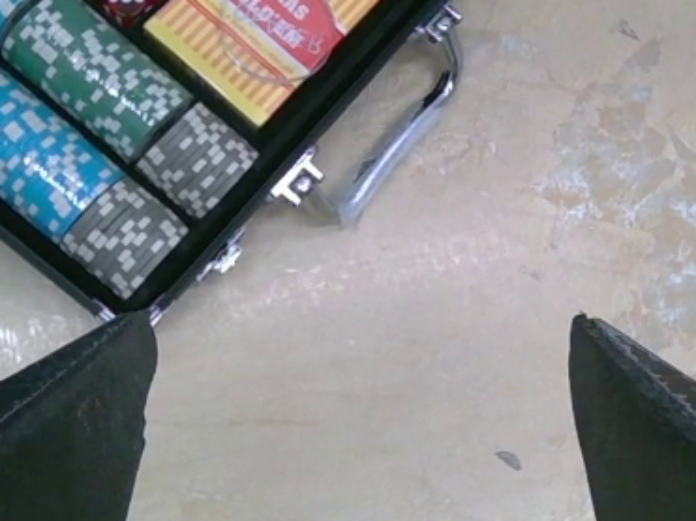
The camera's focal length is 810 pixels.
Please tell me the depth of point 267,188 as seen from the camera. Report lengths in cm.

The camera sees point 267,188 at a depth of 34.6 cm.

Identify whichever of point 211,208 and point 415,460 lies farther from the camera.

Given point 211,208 and point 415,460, the farther one from the lens is point 415,460.

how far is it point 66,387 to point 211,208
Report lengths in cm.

Measured in 3D, the distance from point 66,387 to point 211,208 is 22.7 cm.

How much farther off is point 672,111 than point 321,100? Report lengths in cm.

The depth gap between point 321,100 and the farther point 672,111 is 8.1 cm.

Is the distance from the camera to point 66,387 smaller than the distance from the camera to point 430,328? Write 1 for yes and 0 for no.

1

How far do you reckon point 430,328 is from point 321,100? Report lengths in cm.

Going straight from point 430,328 to point 321,100 covers 12.2 cm.

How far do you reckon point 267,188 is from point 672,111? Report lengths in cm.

As the crow flies, point 267,188 to point 672,111 is 23.4 cm.

